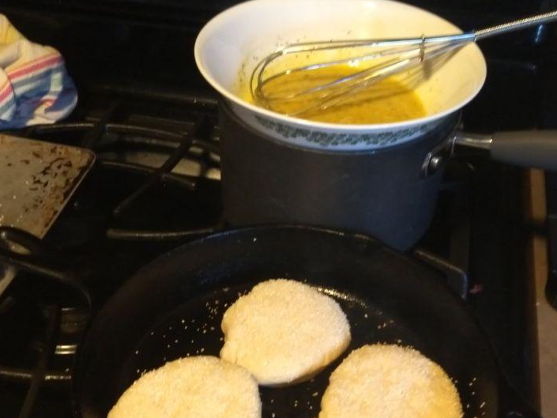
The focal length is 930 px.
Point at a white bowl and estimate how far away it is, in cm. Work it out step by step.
Location: (325, 24)
Edges: (194, 46), (483, 80)
Size in pixels = sqrt((483 - 194)^2 + (80 - 46)^2) = 291 px
True size ≈ 21.8 cm
Distance = focal length * true size / size in pixels = 930 * 21.8 / 291 = 69.7 cm
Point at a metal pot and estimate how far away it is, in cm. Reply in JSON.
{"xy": [376, 154], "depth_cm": 62.3}
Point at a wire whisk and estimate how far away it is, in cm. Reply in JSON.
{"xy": [371, 64], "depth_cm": 72.3}
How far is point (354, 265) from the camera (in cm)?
69.4
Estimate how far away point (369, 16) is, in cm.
71.3
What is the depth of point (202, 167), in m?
0.804
